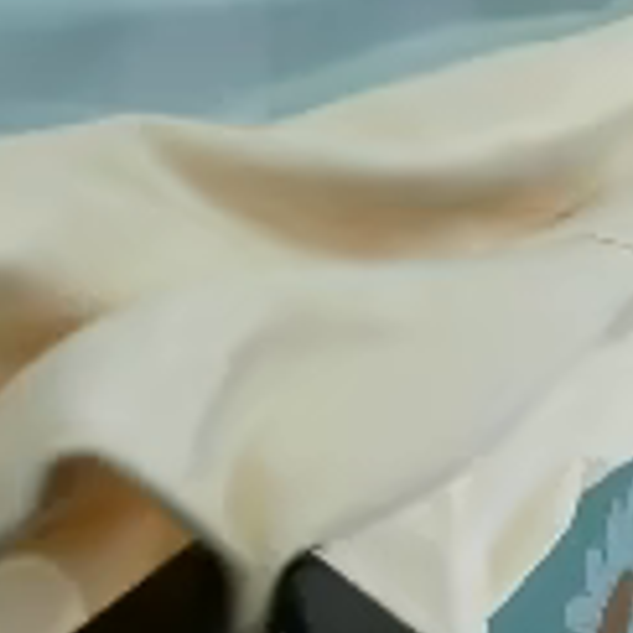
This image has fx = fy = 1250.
The depth at point (547, 614) is 42cm.
The camera is separated from point (251, 111) by 24cm.
Point (194, 38) is at a depth of 22cm.
From the lens, point (153, 199) is about 21cm away.
Point (121, 7) is at a depth of 20cm.
The estimated depth of point (49, 38) from the camera is 19cm.
Straight-line distance, point (251, 111) to point (547, 614): 25cm.
